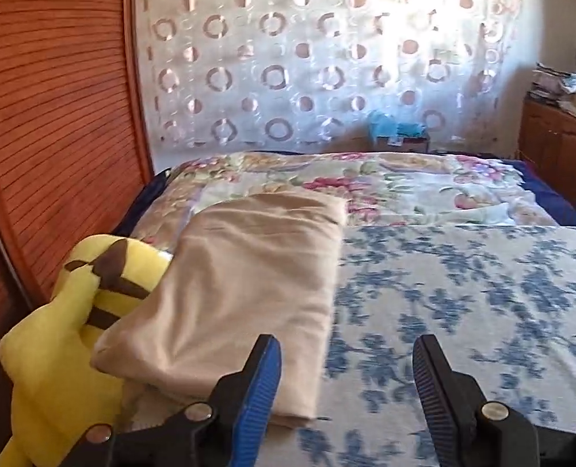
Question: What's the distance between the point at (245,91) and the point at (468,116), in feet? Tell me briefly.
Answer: The point at (245,91) and the point at (468,116) are 4.4ft apart.

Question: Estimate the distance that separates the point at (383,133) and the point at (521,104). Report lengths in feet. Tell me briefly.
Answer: Straight-line distance, the point at (383,133) to the point at (521,104): 3.3ft.

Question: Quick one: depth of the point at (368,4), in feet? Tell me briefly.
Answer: The camera is separated from the point at (368,4) by 5.4ft.

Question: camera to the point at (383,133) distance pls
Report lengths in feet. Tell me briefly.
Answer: The depth of the point at (383,133) is 6.0ft.

